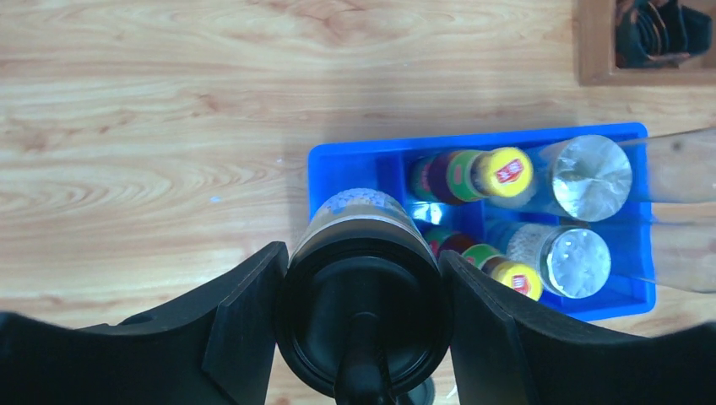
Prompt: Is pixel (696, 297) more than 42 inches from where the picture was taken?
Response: No.

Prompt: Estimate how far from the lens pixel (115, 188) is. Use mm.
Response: I'd estimate 390 millimeters.

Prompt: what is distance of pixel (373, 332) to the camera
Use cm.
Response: Roughly 11.0 centimeters.

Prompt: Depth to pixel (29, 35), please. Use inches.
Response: Somewhere near 14.7 inches.

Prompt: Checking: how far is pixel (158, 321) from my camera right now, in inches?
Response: Approximately 2.7 inches.

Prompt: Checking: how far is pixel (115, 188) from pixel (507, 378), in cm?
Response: 43.7 centimeters

